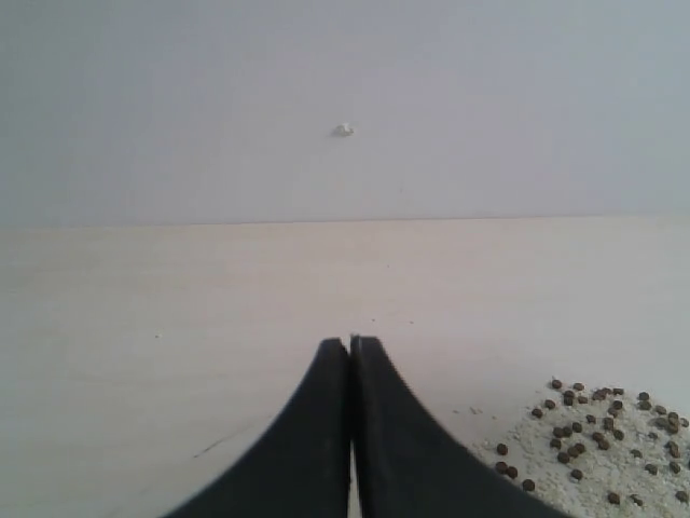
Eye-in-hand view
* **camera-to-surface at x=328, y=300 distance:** 545 millimeters.
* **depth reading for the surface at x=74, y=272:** 559 millimeters.
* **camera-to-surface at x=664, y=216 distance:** 812 millimeters.
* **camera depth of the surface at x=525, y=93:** 673 millimeters.
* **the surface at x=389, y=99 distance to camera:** 644 millimeters.
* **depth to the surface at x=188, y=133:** 620 millimeters.
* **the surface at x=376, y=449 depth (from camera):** 74 millimeters.
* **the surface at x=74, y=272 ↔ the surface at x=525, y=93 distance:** 566 millimeters.
